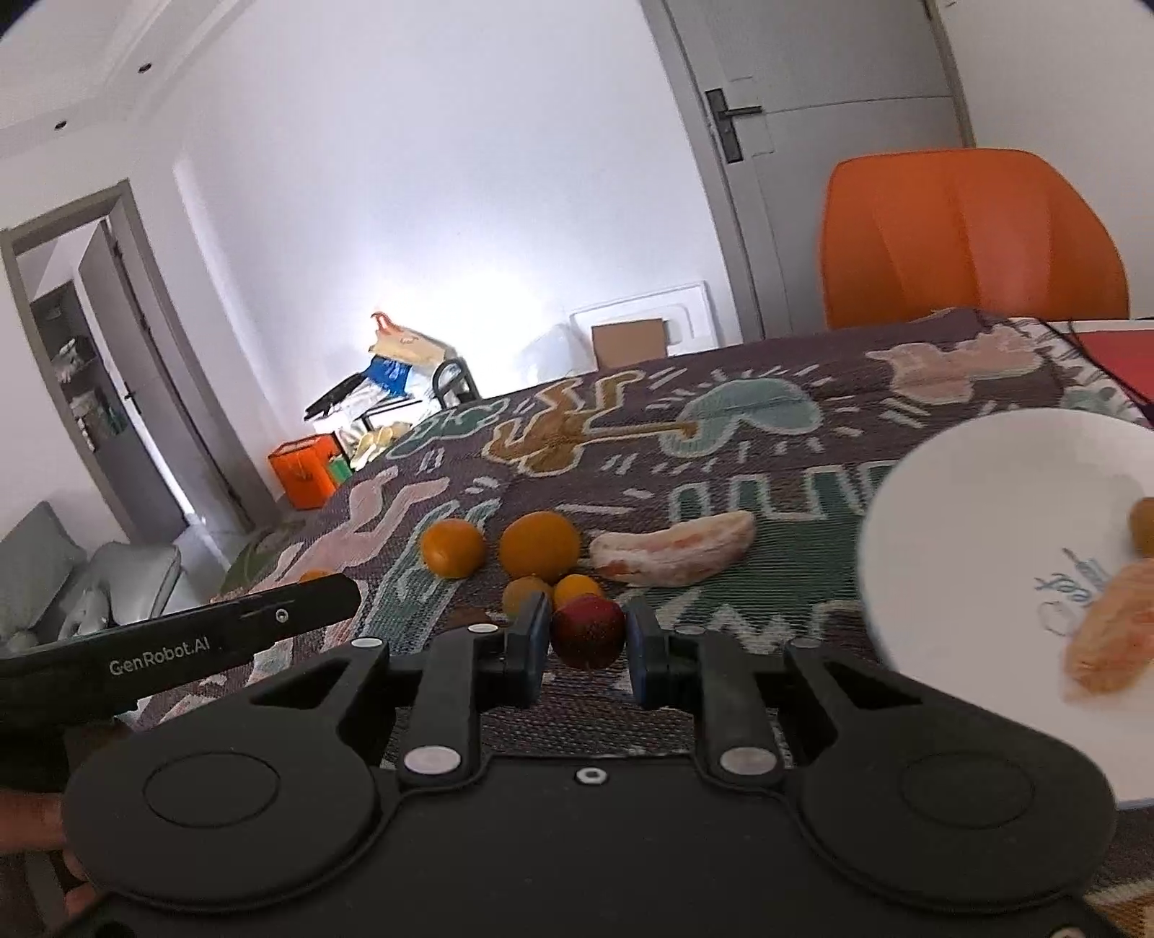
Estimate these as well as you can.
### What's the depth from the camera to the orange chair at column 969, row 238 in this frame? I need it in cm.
54.7 cm

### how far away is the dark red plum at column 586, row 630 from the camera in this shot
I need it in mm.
119 mm

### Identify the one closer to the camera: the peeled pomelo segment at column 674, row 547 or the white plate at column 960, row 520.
the white plate

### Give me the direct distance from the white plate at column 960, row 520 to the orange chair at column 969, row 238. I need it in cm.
60.5 cm

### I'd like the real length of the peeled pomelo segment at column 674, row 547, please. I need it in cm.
8.1 cm

